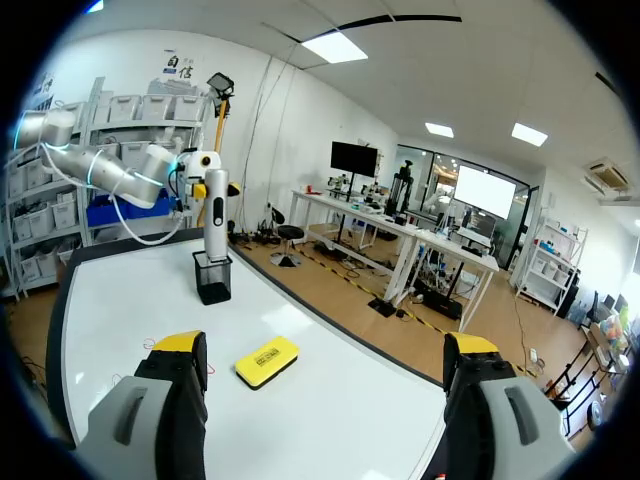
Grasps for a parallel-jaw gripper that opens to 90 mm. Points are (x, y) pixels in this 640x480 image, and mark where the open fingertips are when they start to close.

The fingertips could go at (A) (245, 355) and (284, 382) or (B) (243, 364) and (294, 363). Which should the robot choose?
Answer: A

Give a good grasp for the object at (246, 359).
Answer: [[247, 353], [292, 375]]

